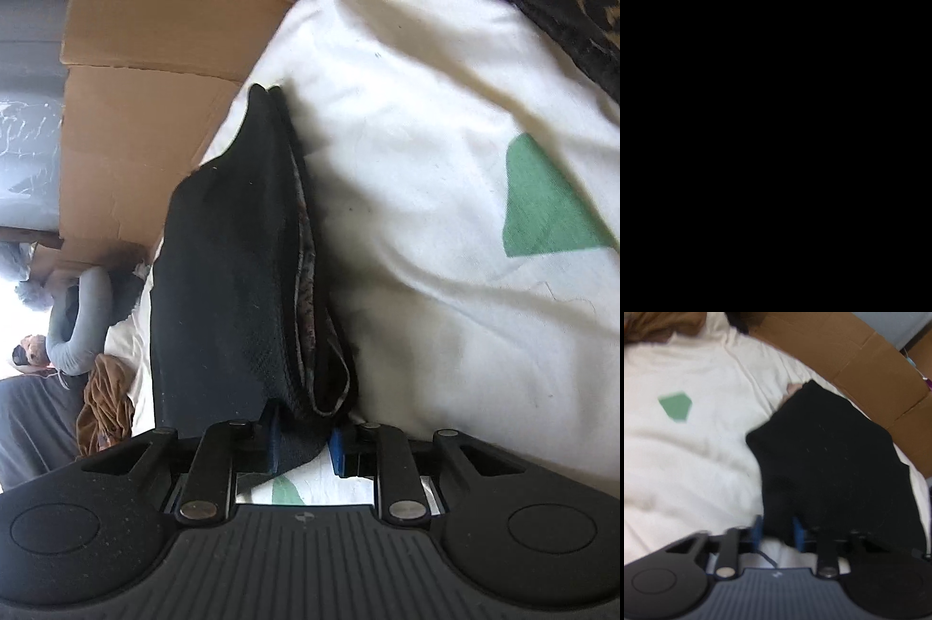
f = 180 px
> The black knit garment near <826, 459> — depth (cm)?
19.4
> At what distance from the camera does the spot at pixel <858, 359> appear (cm)?
37.7
> i need the depth for the spot at pixel <913, 449>
Report lengths in cm.
41.9
> How far back from the lens is the spot at pixel <786, 400> (cm)?
23.1
> Find the distance between the spot at pixel <836, 382> and the camera. Report lengths in cm.
44.7
